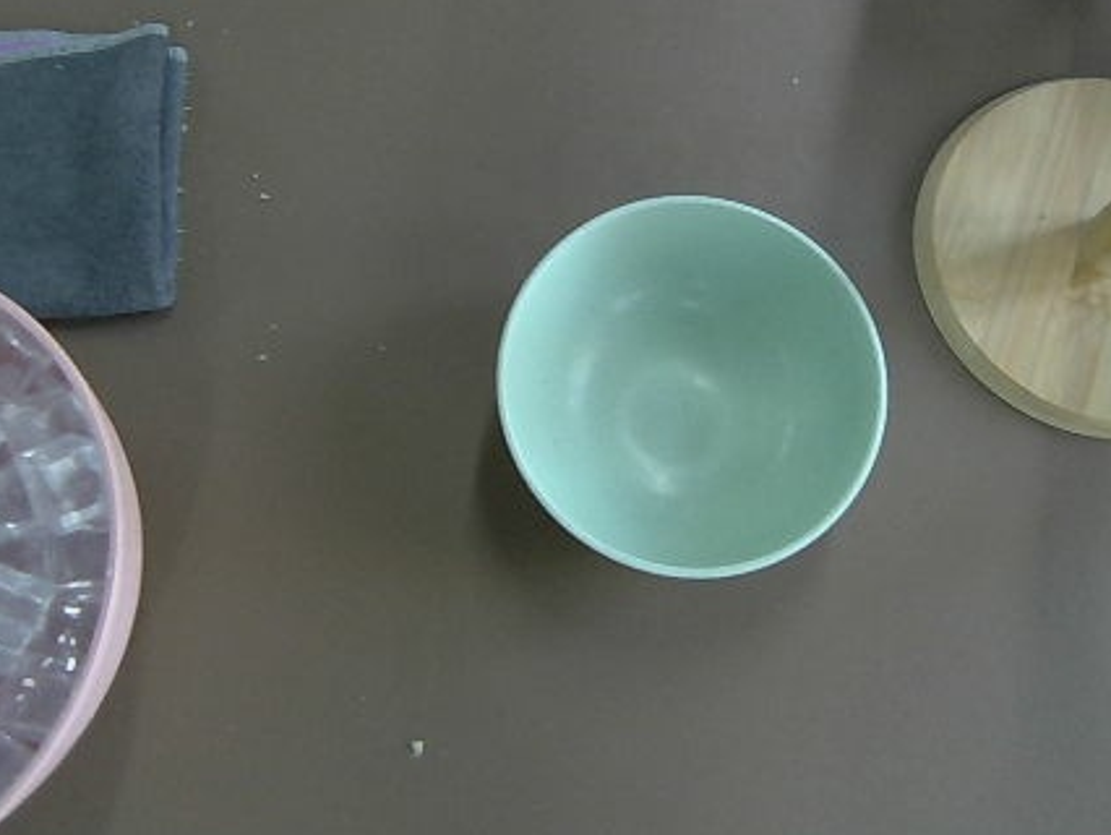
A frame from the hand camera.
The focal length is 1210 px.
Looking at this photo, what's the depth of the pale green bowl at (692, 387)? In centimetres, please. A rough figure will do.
About 46 centimetres.
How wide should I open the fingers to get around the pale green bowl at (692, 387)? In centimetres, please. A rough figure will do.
About 13 centimetres.
